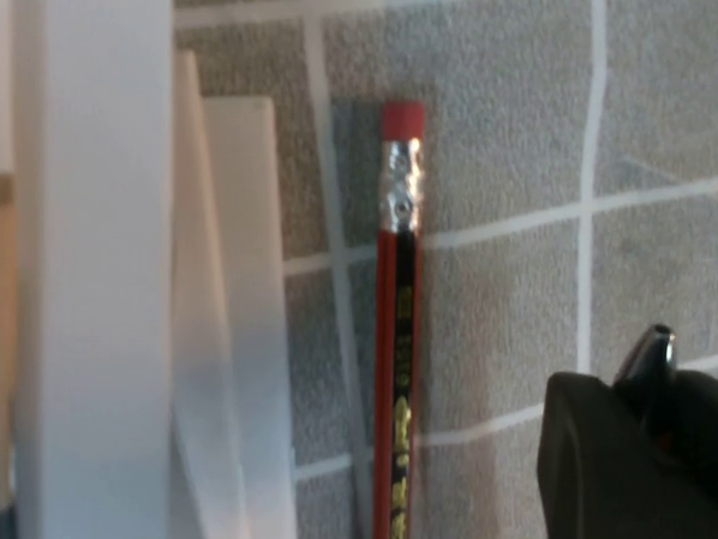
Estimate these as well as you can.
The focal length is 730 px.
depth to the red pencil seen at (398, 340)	122 millimeters
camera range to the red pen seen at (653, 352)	113 millimeters
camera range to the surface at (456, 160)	119 millimeters
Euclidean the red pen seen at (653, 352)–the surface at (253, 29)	77 millimeters
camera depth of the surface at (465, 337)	130 millimeters
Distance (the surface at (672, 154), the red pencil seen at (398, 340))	60 millimeters
